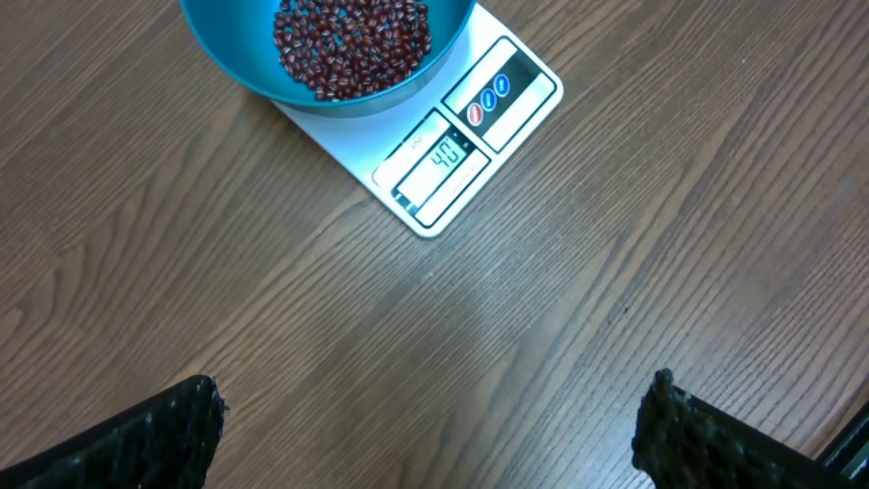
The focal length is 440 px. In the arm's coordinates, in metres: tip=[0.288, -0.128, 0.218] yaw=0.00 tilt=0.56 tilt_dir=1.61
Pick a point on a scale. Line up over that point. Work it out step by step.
Scale: pixel (424, 151)
Going straight down, the gripper lands at: (442, 325)
Error right in the image ≈ -0.014 m
Error up in the image ≈ 0.123 m
Image right, in the arm's axes = (cos(yaw), sin(yaw)) = (cos(0.00), sin(0.00)) = (1.000, 0.000)
Image up, in the arm's axes = (-sin(yaw), cos(yaw)) = (0.000, 1.000)
Move = error right * image right + error up * image up = -0.014 * (1.000, 0.000) + 0.123 * (0.000, 1.000) = (-0.014, 0.123) m
Goal = tip + move = (0.288, -0.128) + (-0.014, 0.123) = (0.274, -0.005) m
Length of the move = sqrt((-0.014)^2 + 0.123^2) = 0.124 m
Already lined up (within 0.02 m)? 0.124 >= 0.02, so no
